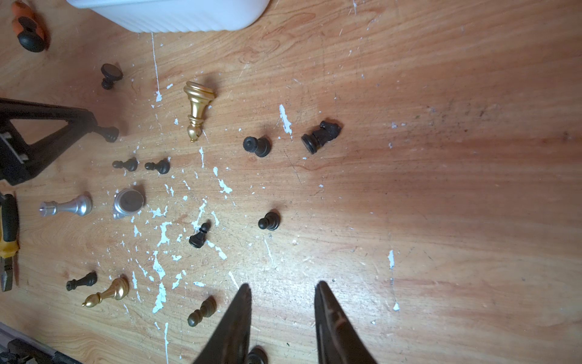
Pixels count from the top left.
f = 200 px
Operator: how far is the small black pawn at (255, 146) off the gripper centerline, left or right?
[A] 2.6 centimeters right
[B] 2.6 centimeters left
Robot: B
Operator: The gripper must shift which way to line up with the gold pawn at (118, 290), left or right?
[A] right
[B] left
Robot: B
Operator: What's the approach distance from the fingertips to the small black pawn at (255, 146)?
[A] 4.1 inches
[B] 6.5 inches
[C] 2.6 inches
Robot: A
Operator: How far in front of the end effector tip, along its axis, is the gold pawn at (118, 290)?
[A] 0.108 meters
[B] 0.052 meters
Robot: A
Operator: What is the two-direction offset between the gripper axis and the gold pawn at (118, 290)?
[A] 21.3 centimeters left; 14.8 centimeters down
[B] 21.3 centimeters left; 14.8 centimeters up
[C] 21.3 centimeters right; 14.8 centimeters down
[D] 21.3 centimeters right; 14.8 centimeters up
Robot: A
